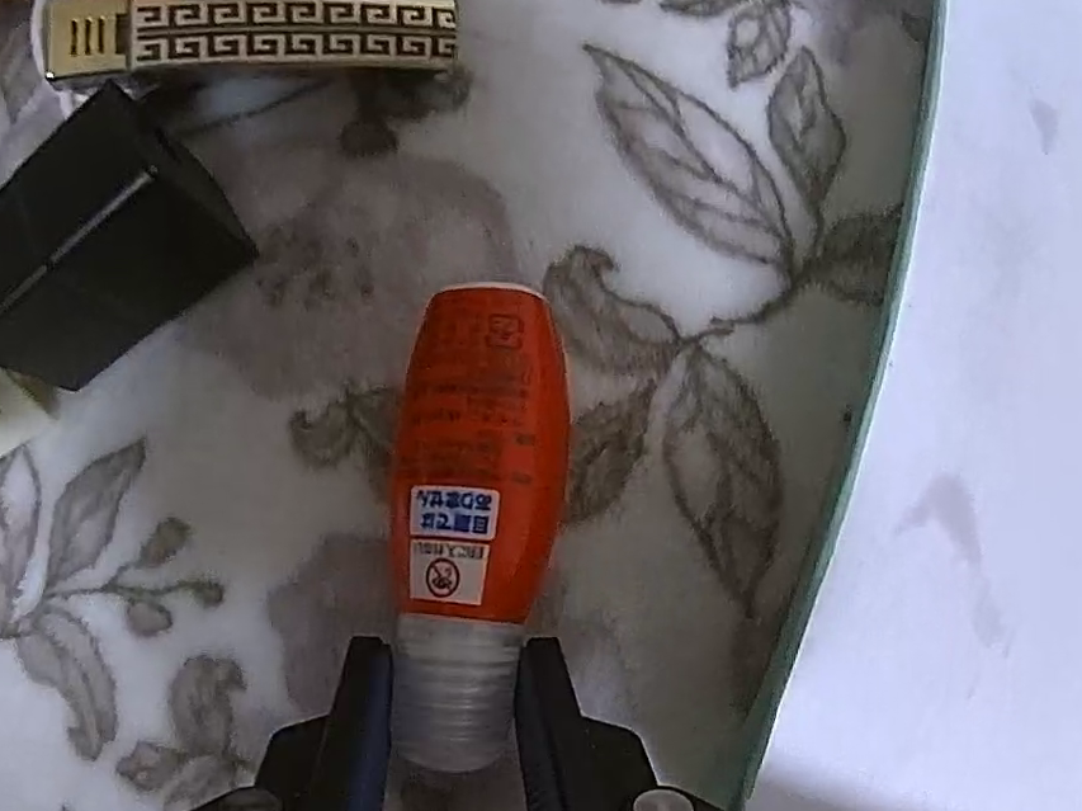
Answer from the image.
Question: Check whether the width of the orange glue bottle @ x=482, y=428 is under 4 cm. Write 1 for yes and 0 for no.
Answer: 1

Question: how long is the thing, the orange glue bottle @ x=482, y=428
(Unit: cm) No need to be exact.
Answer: 8 cm

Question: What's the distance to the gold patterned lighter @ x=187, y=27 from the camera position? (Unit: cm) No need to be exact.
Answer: 12 cm

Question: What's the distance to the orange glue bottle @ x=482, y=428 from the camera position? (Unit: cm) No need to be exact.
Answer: 11 cm

